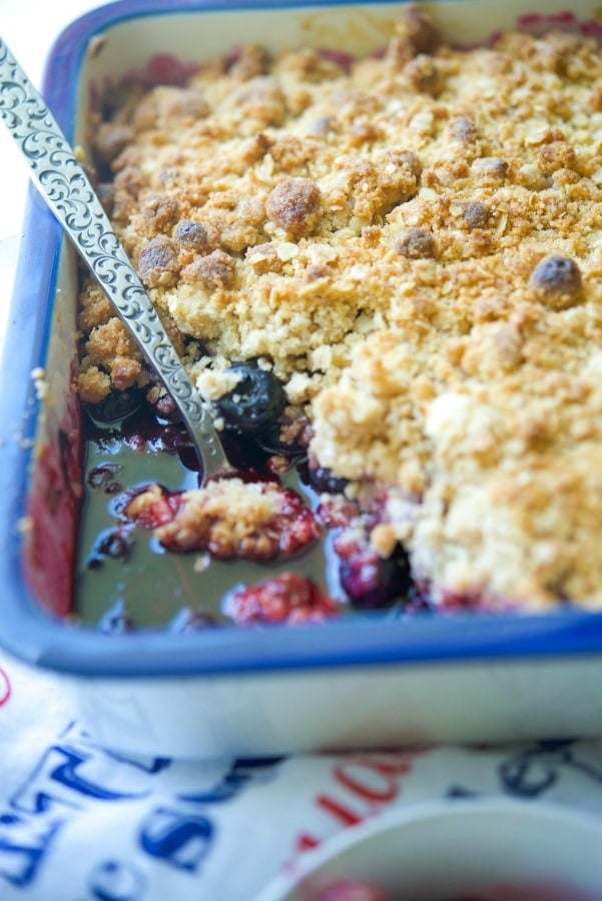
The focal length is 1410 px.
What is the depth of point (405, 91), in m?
0.35
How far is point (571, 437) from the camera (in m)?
0.27
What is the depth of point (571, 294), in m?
0.29
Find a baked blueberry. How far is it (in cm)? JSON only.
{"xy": [252, 398], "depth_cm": 30.0}
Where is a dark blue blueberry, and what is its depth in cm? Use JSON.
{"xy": [377, 580], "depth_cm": 27.5}
